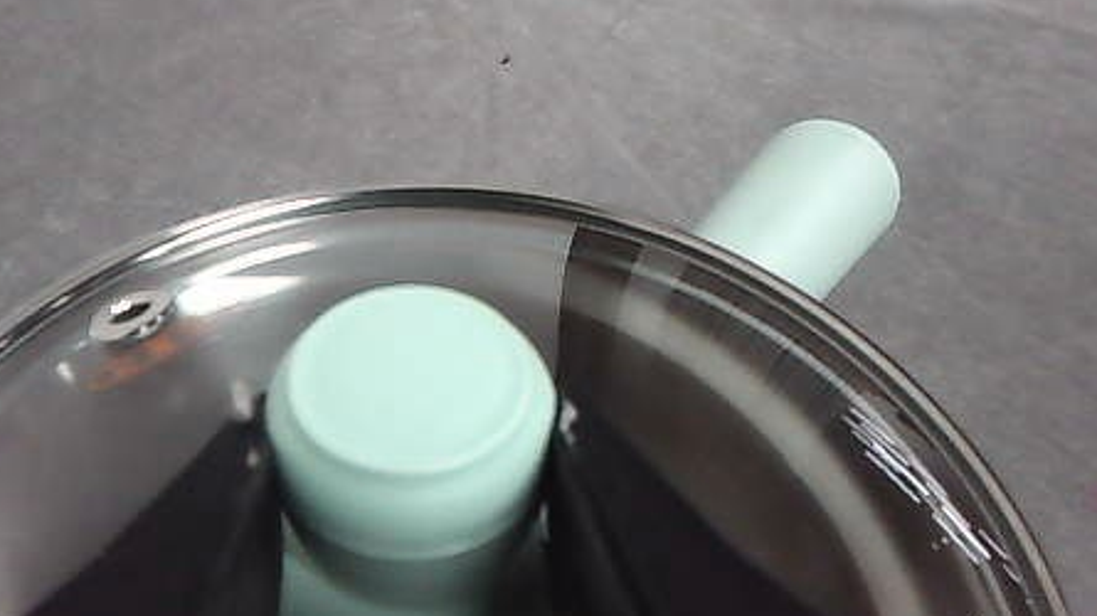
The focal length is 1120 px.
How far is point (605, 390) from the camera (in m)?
0.183
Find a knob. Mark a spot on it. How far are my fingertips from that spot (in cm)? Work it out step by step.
Where the fingertips would meet: at (412, 384), depth ≈ 13.3 cm
Knob: at (415, 422), depth ≈ 11.1 cm
Forward = object depth - fingertip depth = 11.1 - 13.3 = -2.2 cm
Right of the fingertips ≈ 0.0 cm
Down from the fingertips ≈ -0.1 cm
Straight-line distance = √(forward² + right² + down²) = √((-2.2)² + 0.0² + (-0.1)²) = 2.2 cm
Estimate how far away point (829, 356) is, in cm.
17.4
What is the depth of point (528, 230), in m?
0.194
